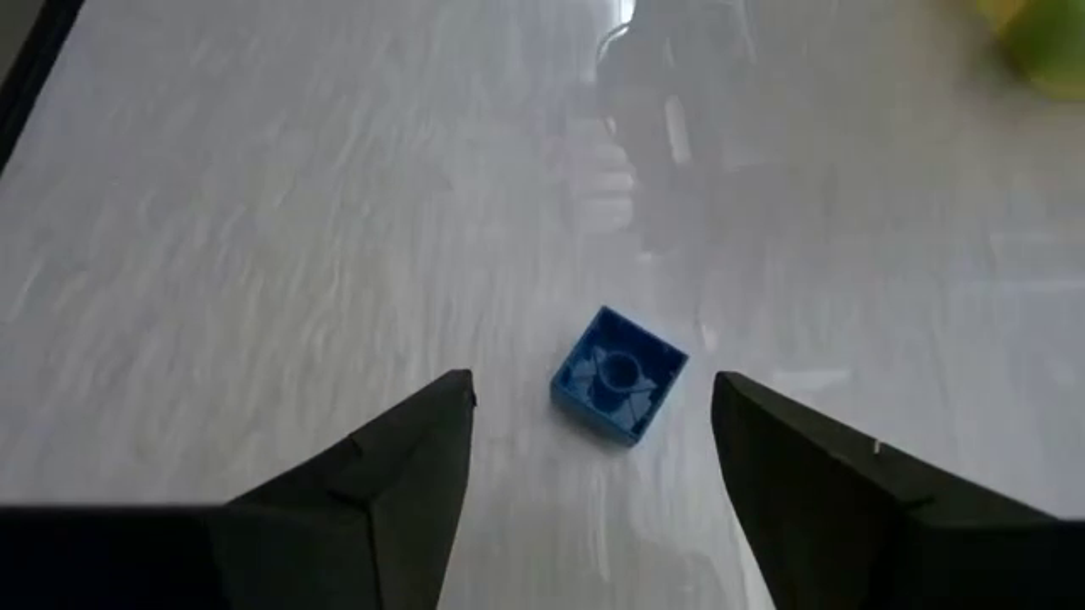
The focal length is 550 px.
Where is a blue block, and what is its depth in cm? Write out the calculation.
Location: (616, 375)
Edge pixels: (588, 423), (643, 331)
Size in pixels = sqrt((643 - 588)^2 + (423 - 331)^2) = 107 px
True size: about 3.4 cm
Depth = focal length * true size / size in pixels = 550 * 3.4 / 107 = 17.5 cm
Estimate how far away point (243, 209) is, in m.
0.233
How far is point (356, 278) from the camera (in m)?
0.219
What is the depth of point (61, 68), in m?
0.267
